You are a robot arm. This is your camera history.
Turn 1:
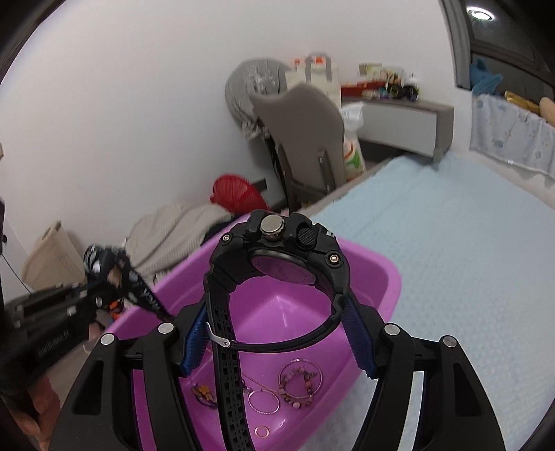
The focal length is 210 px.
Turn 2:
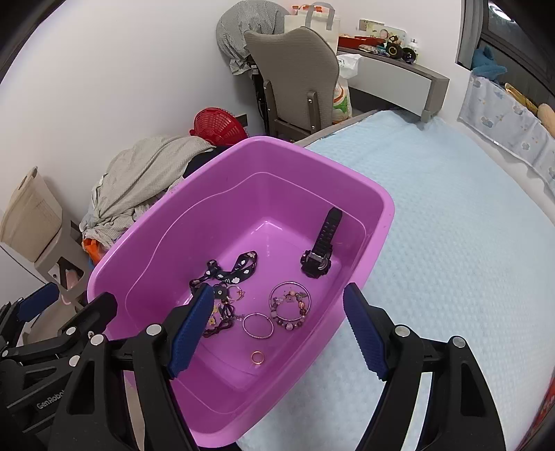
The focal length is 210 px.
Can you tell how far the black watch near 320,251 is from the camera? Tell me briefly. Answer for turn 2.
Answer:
Roughly 33.1 centimetres.
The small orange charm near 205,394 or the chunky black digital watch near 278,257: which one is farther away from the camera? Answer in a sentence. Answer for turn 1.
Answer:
The small orange charm, it's more distant.
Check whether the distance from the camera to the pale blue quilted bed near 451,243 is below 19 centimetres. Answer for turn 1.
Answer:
No.
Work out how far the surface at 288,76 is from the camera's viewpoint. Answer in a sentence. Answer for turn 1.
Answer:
It's roughly 73.2 centimetres from the lens.
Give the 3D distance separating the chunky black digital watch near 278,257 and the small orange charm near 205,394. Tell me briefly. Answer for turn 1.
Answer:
Just about 34.9 centimetres.
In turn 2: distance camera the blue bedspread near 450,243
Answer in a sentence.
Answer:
It's roughly 39.4 centimetres from the lens.
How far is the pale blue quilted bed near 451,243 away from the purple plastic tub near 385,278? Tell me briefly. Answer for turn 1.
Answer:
Close to 38.3 centimetres.
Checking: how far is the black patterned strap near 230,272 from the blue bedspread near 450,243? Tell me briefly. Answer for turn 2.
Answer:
Somewhere around 50.8 centimetres.
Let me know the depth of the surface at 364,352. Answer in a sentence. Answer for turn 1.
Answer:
The depth is 6.3 centimetres.
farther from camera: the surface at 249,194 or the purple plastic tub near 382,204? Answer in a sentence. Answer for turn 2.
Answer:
The surface at 249,194 sits farther back.
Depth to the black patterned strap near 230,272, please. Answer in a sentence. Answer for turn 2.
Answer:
Its depth is about 37.5 centimetres.
